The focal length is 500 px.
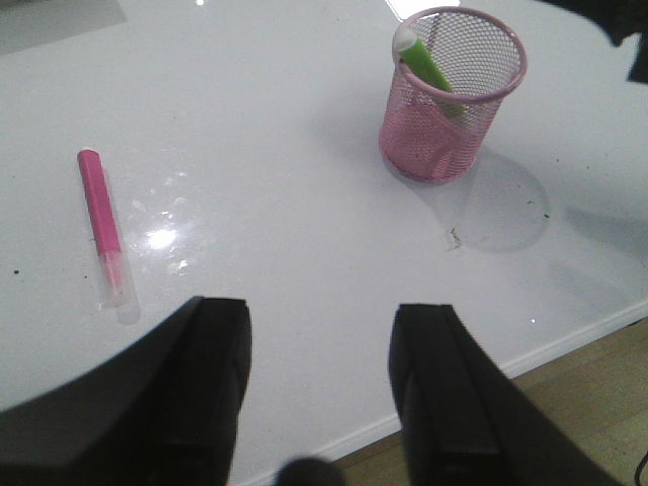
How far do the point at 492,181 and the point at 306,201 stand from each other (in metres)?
0.150

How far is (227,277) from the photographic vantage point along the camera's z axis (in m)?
0.351

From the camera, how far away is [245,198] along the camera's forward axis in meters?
0.383

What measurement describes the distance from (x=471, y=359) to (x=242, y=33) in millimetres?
443

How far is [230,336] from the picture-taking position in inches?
3.99

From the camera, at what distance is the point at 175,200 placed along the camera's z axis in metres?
0.381

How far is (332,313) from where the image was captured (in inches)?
13.43

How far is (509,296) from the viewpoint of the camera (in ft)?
1.152

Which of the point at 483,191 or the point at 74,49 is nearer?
the point at 483,191

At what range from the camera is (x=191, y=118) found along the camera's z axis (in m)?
0.421

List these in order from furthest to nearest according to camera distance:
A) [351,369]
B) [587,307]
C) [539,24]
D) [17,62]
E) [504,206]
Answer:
[539,24], [17,62], [504,206], [587,307], [351,369]

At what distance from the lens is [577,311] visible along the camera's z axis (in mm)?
347

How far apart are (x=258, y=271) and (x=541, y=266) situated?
0.204m

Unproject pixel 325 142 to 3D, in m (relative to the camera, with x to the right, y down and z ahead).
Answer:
(0.001, -0.065, 0.413)

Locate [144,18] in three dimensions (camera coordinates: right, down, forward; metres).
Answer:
(-0.173, -0.193, 0.480)

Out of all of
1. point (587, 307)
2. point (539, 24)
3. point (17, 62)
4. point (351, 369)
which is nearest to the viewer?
point (351, 369)

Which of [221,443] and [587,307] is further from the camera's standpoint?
[587,307]

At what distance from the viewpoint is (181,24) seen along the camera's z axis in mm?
477

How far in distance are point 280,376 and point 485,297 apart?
5.96 inches

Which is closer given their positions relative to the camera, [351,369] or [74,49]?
[351,369]

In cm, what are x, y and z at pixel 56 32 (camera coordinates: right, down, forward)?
(-25.1, -17.5, 46.7)

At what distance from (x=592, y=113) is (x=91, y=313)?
1.415 ft

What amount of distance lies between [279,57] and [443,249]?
23.4 cm
